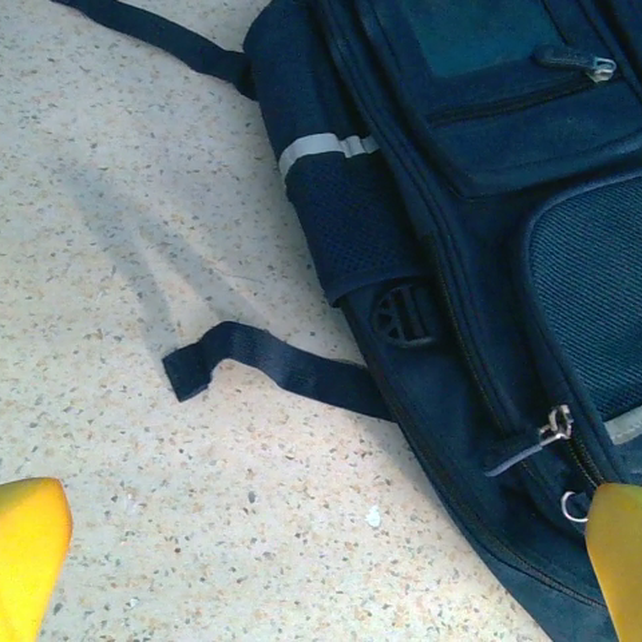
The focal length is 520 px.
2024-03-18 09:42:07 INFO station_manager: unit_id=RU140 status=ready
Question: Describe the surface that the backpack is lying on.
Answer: A pale, speckled, stone-like surface.

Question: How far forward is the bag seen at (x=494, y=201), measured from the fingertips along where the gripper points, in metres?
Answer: Roughly 0.179 m ahead of the tips.

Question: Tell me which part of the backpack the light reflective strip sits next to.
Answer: The light strip is along the top of the mesh side pocket.

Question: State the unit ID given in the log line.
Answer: The unit ID in the log line is RU140.

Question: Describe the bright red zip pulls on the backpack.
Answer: The zip pulls aren't bright red; they are dark fabric tabs on silver-coloured metal sliders.

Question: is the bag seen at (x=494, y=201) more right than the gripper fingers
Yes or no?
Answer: yes

